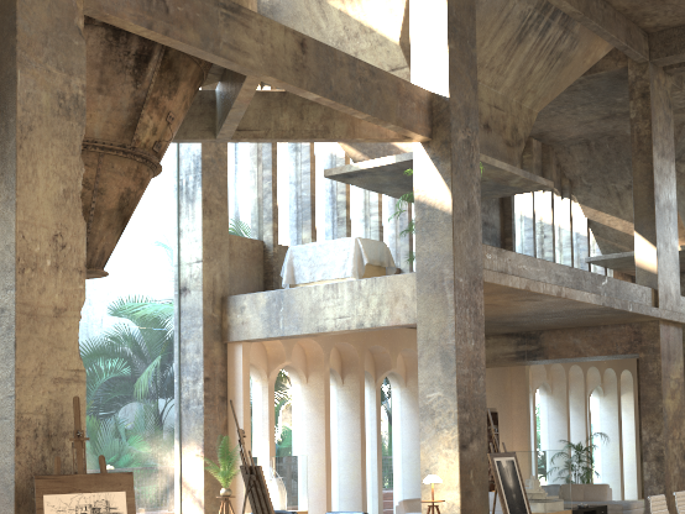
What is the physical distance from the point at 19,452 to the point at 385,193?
12.3 m

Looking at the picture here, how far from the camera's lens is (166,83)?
40.0 ft

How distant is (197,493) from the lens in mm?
16534

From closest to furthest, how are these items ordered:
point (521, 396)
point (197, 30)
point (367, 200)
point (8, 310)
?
point (8, 310) < point (197, 30) < point (367, 200) < point (521, 396)

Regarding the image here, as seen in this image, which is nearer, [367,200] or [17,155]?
[17,155]

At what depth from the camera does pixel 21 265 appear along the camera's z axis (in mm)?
8362

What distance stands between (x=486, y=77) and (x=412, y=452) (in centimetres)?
714

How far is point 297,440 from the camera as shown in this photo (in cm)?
5609

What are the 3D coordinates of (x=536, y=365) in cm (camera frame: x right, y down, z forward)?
(445, 248, 2463)

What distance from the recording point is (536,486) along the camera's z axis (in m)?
46.7

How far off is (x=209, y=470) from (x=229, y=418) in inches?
34.9

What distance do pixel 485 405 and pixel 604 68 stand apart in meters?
9.50

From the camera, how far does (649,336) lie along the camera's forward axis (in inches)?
782

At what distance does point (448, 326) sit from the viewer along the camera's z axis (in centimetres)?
1404

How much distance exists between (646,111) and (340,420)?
27.0 ft

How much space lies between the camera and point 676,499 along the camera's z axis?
489 inches

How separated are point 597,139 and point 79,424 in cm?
1982

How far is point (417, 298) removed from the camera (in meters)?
14.4

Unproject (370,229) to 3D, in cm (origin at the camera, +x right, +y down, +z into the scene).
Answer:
(54, -51, 2064)

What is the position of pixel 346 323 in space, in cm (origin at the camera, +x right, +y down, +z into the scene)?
(7, 95, 1562)

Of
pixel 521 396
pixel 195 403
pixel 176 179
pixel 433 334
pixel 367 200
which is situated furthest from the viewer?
pixel 176 179

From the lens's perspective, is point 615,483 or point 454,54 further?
point 615,483

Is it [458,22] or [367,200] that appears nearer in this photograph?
[458,22]
